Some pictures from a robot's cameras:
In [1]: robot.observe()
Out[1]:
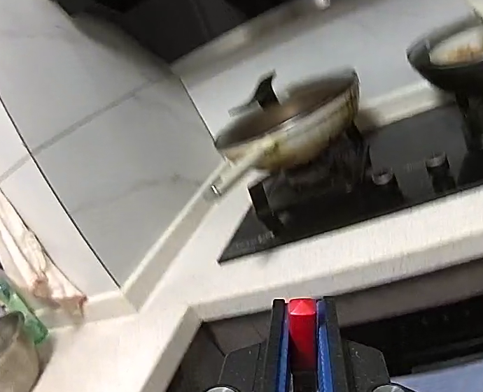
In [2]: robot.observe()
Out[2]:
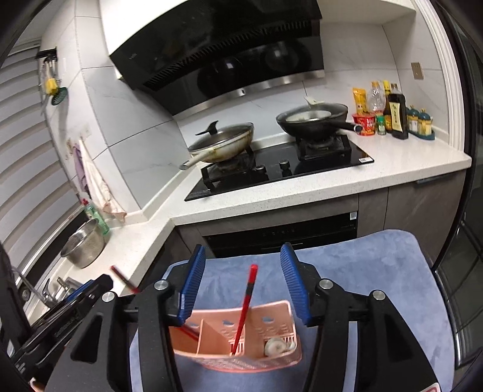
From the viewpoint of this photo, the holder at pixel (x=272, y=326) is 225 millimeters away.
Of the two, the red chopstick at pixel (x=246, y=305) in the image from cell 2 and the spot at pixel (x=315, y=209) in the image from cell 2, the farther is the spot at pixel (x=315, y=209) in the image from cell 2.
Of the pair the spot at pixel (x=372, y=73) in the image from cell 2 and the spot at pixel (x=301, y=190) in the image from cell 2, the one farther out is the spot at pixel (x=372, y=73) in the image from cell 2.
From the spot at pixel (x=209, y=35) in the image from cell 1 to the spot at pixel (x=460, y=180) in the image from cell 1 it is 696 millimeters.
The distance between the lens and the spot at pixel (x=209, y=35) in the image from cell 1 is 1025 millimeters.
